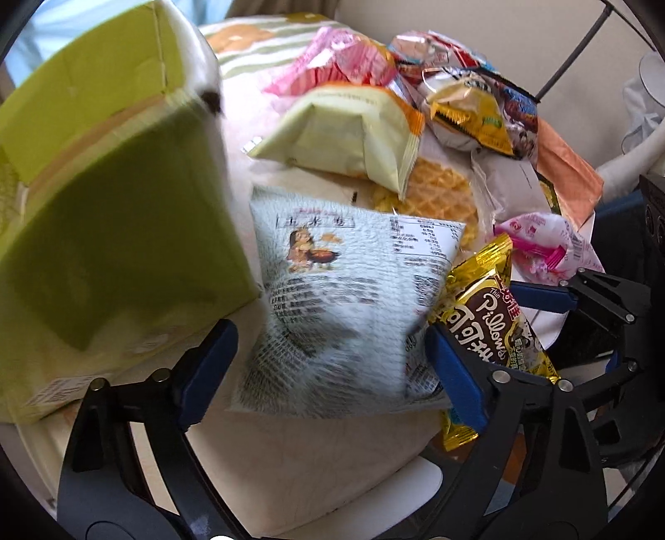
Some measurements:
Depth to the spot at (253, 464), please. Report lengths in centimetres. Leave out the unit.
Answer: 10.6
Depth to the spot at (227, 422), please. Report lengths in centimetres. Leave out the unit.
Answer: 11.4
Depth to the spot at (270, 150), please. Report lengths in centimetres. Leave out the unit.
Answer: 15.8
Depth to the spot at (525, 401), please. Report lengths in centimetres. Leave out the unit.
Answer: 4.8
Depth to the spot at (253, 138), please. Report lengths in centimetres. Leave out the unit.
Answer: 19.5
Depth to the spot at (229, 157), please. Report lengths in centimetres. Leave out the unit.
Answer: 18.4
